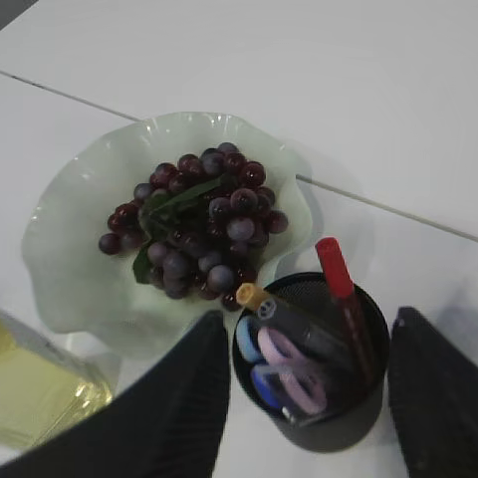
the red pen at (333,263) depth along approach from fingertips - 11.7 cm
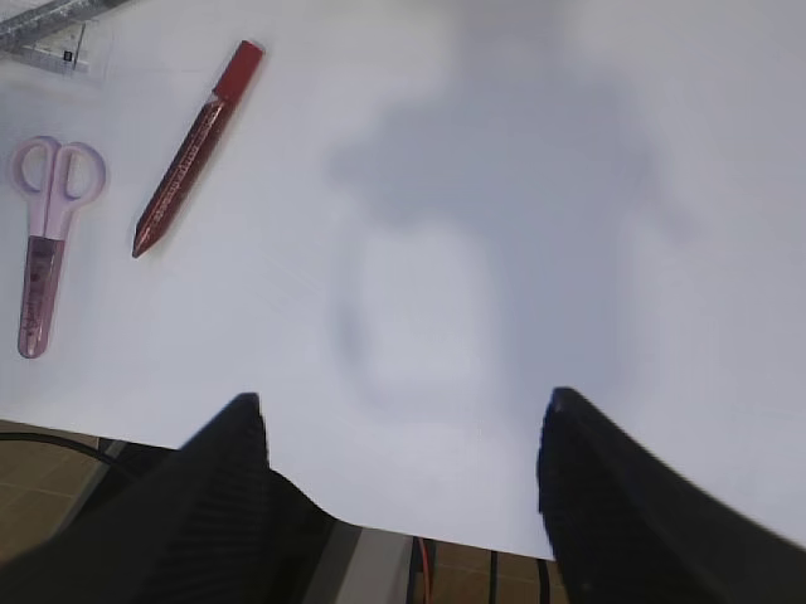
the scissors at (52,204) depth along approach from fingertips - 23.7 cm
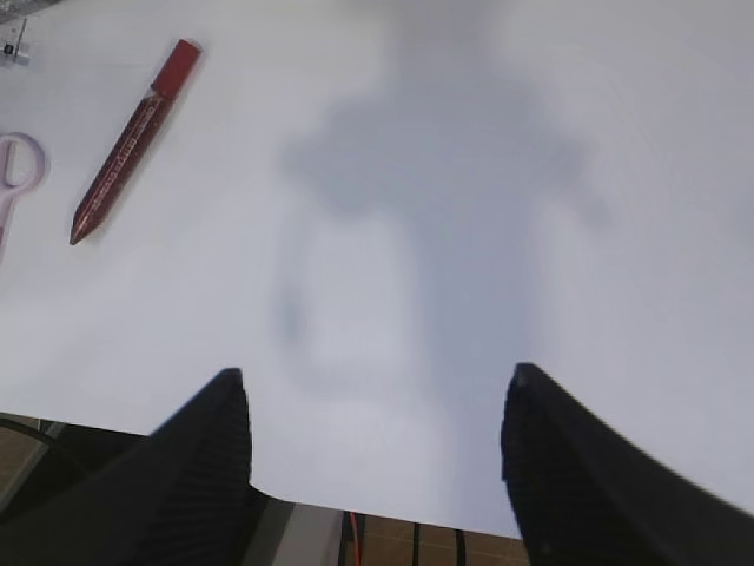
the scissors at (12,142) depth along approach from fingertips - 23.7 cm
